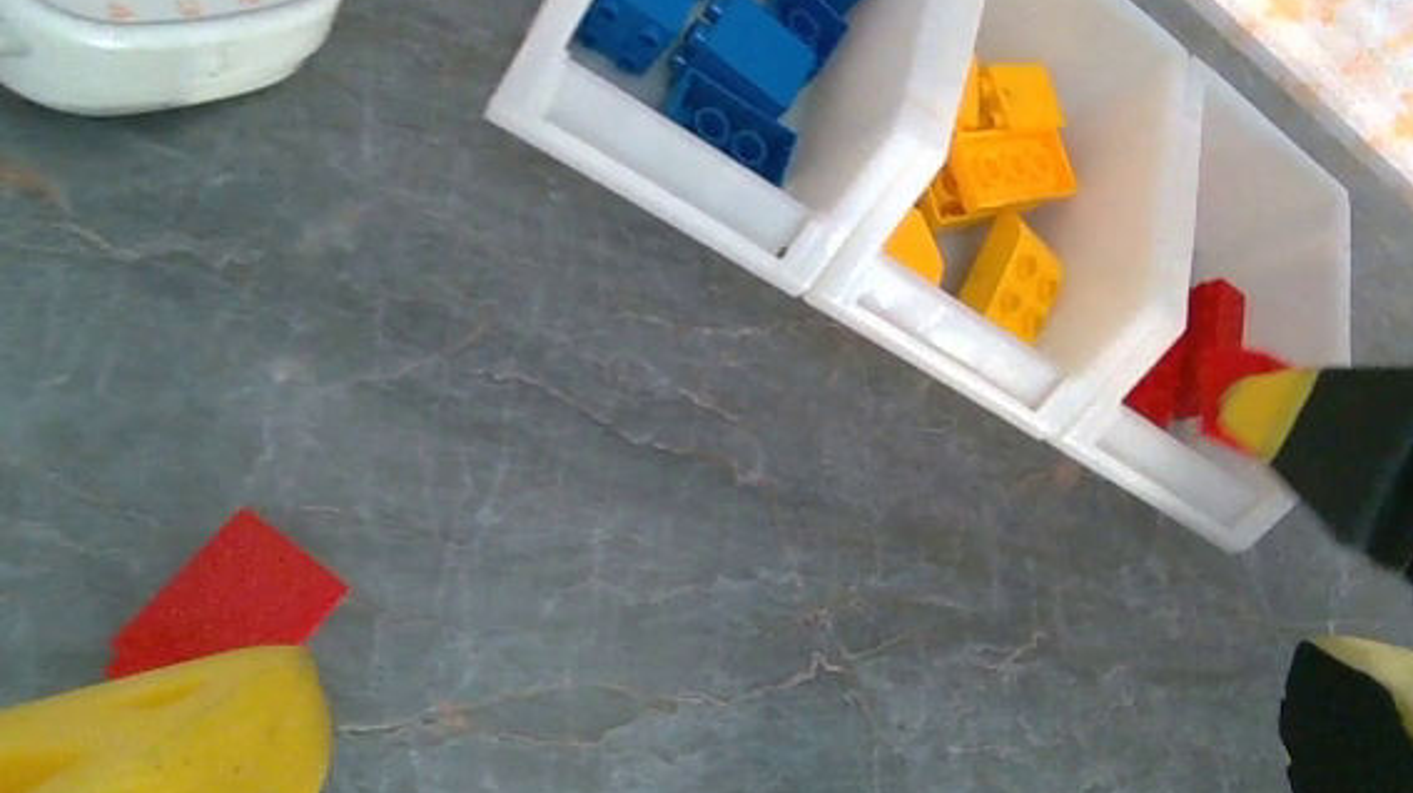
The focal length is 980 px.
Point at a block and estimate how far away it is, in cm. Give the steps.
Pixel: (1015, 278)
Edges: (977, 255), (1057, 295)
Size in pixels = √((1057 − 977)² + (295 − 255)²) = 89 px
Actual size ≈ 3.8 cm
Distance from the camera = focal length × actual size / size in pixels = 980 × 3.8 / 89 = 41.8 cm
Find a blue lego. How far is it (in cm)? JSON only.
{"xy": [639, 13], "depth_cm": 33.3}
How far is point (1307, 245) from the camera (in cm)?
46.6
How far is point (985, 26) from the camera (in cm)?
43.3
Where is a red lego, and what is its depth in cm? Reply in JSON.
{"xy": [252, 589], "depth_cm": 22.6}
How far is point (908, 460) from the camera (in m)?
0.382
